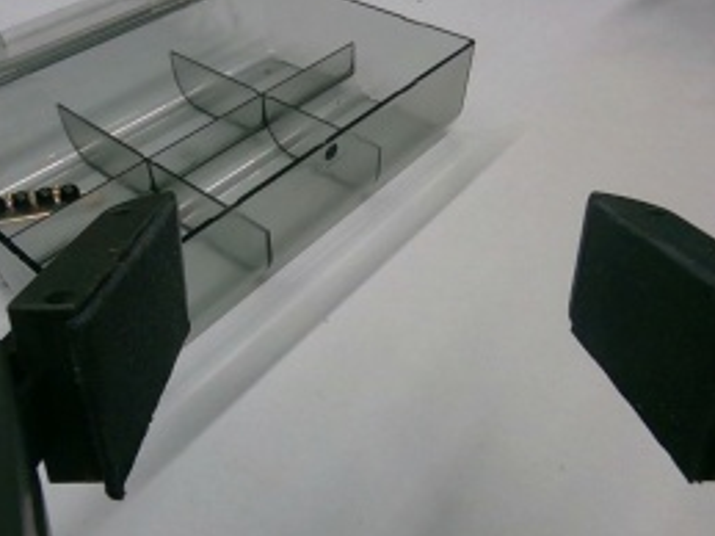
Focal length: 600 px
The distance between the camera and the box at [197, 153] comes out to 23.9cm.
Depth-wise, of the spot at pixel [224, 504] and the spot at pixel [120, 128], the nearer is the spot at pixel [224, 504].
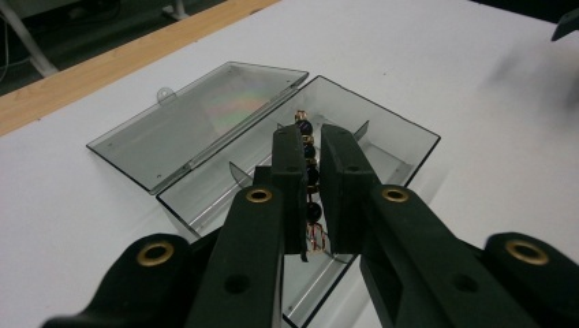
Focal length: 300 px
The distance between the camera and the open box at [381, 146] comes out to 28.2cm.
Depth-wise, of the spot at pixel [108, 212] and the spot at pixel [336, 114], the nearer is the spot at pixel [108, 212].
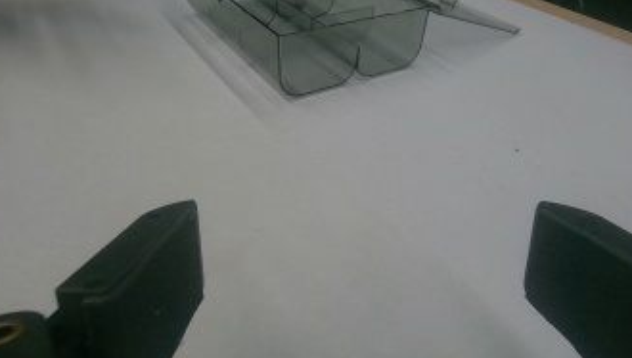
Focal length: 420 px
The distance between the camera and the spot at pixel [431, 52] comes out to 35.0cm.
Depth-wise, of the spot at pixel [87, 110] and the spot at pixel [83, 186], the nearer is the spot at pixel [83, 186].
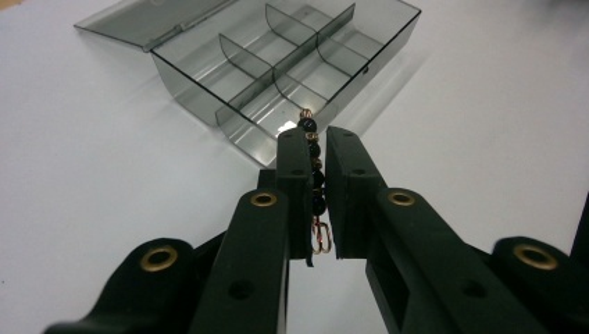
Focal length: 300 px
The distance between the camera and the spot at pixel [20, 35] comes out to 27.2cm.
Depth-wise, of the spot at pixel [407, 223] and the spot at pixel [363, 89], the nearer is the spot at pixel [407, 223].
